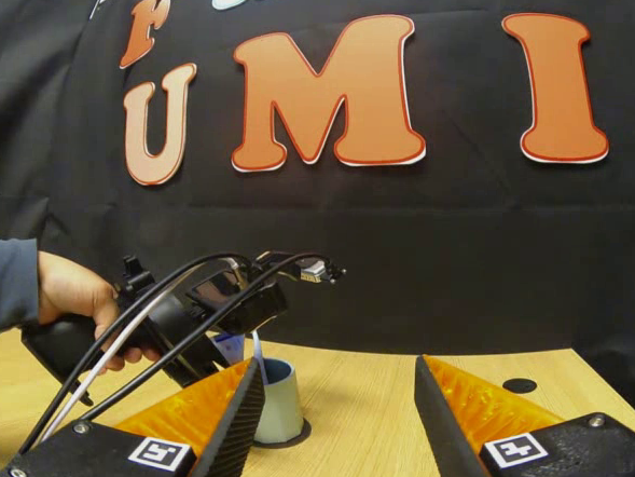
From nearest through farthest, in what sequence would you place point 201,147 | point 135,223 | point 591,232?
point 591,232 < point 201,147 < point 135,223

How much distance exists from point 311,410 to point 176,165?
613 millimetres

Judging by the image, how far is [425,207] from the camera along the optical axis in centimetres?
49.8

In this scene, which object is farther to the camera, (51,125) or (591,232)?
(51,125)

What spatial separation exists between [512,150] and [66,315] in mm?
566

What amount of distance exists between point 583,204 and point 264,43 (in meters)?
0.63

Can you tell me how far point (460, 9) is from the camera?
40.3 centimetres

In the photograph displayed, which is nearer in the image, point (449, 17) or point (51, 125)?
point (449, 17)

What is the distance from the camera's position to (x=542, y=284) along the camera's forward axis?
44.8 centimetres

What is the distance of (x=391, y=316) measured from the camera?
0.57 m

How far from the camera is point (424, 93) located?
0.46 metres

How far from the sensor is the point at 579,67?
0.34m

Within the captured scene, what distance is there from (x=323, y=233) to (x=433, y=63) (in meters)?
0.36

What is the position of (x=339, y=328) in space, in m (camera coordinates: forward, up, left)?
(0.612, -0.187, -0.038)

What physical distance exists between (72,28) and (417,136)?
1.24 metres

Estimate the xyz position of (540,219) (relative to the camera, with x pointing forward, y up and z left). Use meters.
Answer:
(0.428, 0.025, -0.323)

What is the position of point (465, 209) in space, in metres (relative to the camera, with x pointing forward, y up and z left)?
(0.473, 0.045, -0.216)

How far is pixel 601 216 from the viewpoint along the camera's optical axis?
1.256ft

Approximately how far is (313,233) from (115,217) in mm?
626

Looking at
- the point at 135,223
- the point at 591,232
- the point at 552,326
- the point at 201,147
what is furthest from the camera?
the point at 135,223

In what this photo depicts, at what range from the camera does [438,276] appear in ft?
1.69

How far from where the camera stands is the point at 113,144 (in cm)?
82.6
